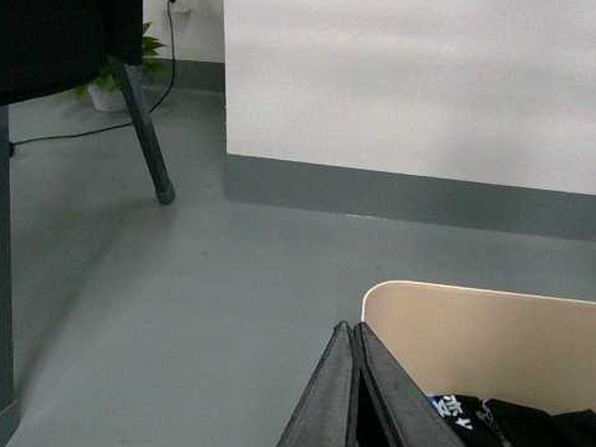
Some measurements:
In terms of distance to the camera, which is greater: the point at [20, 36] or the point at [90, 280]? the point at [90, 280]
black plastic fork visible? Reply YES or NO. NO
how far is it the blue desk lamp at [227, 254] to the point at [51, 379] This photo doesn't show any blue desk lamp.
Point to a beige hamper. [521, 339]
